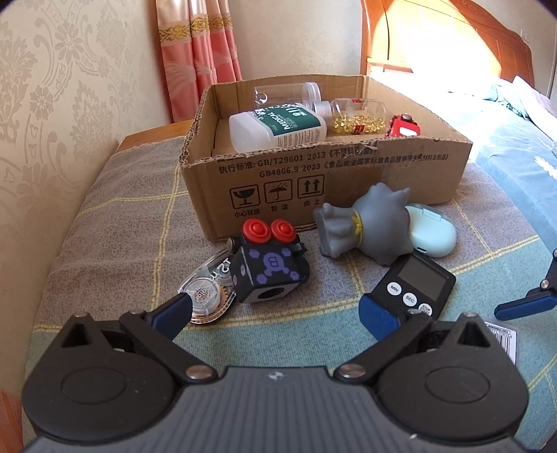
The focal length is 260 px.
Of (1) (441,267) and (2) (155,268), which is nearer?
(1) (441,267)

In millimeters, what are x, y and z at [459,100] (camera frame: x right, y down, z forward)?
(831, -605, 841)

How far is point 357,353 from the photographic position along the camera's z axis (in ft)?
0.477

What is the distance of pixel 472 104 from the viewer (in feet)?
2.753

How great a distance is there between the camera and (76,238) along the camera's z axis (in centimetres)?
21.5

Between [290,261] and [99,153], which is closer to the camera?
[290,261]

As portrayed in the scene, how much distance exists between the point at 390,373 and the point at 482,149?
810 millimetres

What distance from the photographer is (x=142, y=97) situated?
1.704ft

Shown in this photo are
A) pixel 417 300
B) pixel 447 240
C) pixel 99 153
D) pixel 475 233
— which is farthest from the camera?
pixel 99 153

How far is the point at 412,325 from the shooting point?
8.0 centimetres

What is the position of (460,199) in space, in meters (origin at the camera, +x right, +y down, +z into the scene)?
(0.207, -0.040, 0.236)

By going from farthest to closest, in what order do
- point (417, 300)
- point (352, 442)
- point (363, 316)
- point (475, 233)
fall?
point (475, 233), point (417, 300), point (363, 316), point (352, 442)

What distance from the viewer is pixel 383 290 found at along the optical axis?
0.539ft

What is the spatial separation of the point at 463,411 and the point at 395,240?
14.6 cm

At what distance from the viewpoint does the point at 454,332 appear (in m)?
0.068

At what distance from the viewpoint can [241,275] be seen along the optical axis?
155 millimetres

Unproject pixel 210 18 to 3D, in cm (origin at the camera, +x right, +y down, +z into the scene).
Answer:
(-22.7, -75.0, 65.1)

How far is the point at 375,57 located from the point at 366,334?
136.8 centimetres

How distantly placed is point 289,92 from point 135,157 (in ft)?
0.776

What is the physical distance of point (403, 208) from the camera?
0.565 feet

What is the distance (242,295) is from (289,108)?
0.649ft

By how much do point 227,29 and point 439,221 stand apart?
1.016 m

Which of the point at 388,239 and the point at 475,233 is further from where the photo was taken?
the point at 475,233
